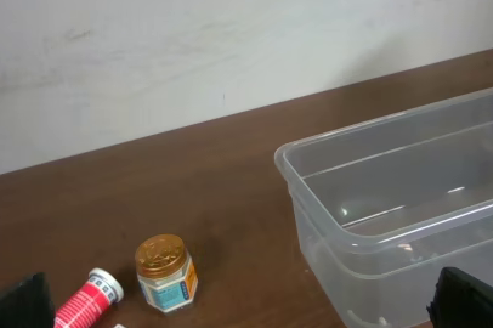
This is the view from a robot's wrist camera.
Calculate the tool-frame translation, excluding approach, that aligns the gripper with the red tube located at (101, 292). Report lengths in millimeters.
Left 114mm; down 162mm
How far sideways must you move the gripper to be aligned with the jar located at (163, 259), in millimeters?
Left 62mm
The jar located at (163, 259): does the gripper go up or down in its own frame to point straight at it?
Down
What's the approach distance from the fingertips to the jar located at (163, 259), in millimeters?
158mm
